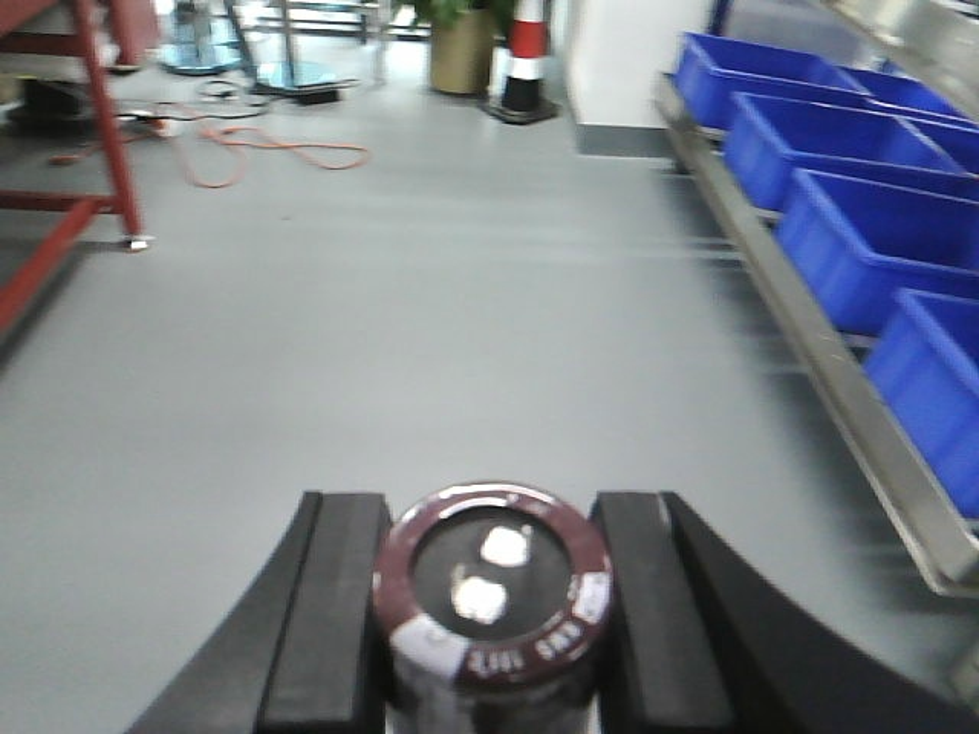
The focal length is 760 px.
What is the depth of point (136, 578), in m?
1.278
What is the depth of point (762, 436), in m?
1.649
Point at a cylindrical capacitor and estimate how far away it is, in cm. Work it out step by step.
Pixel: (494, 574)
Endpoints: (375, 608), (608, 608)
Size in pixels = 608 - 375 = 233 px
Actual size ≈ 3.2 cm
Depth = focal length × actual size / size in pixels = 760 × 3.2 / 233 = 10.4 cm
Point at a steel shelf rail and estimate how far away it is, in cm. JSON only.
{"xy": [943, 546], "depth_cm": 102.7}
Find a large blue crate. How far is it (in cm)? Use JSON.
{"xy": [923, 366], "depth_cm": 116.1}
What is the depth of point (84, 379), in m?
1.659
